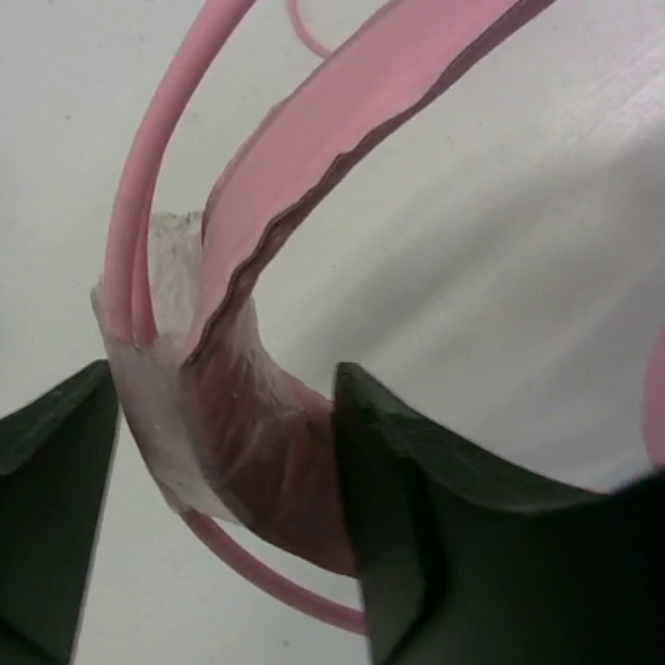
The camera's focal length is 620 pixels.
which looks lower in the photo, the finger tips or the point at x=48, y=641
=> The point at x=48, y=641 is lower in the photo.
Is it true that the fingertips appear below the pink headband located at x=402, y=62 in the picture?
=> Yes.
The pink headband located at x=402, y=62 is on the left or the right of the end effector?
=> Right, judging by the image.
